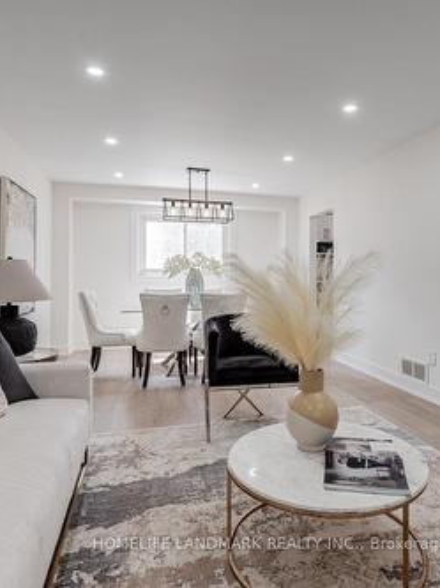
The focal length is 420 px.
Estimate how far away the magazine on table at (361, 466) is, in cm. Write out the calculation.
Edges: (324, 465), (405, 469)
Actual size ≈ 29.8 cm
Size in pixels = √((405 − 324)² + (469 − 465)²) = 81 px
Distance from the camera = focal length × actual size ÷ size in pixels = 420 × 29.8 ÷ 81 = 154.5 cm
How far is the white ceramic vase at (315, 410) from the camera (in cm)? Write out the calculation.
Edges: (314, 369), (312, 452)
Actual size ≈ 32.8 cm
Size in pixels = √((314 − 312)² + (452 − 369)²) = 83 px
Distance from the camera = focal length × actual size ÷ size in pixels = 420 × 32.8 ÷ 83 = 166.0 cm
